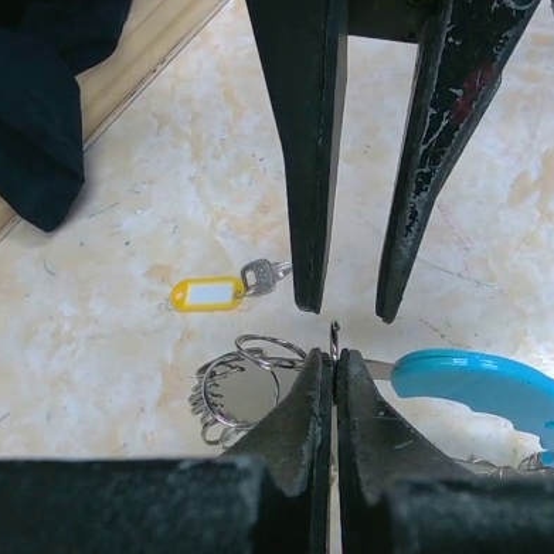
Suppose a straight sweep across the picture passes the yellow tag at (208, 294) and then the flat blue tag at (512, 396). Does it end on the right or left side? Right.
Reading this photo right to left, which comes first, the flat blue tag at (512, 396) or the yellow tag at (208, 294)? The flat blue tag.
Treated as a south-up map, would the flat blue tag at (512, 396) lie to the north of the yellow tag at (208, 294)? Yes.
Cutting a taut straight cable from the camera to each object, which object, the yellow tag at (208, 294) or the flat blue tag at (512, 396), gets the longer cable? The yellow tag.
